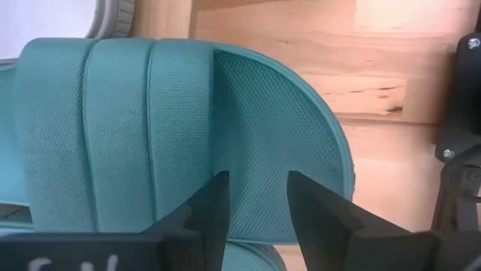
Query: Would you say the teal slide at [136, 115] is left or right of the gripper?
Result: left
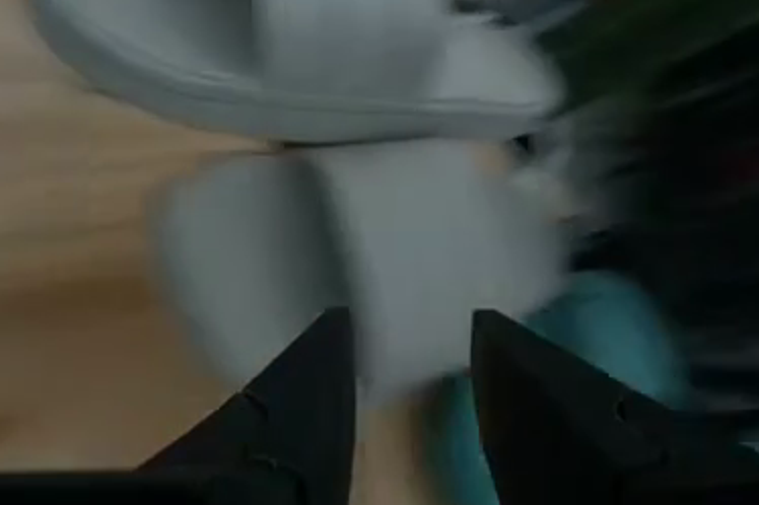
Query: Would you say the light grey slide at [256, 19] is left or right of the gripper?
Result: left
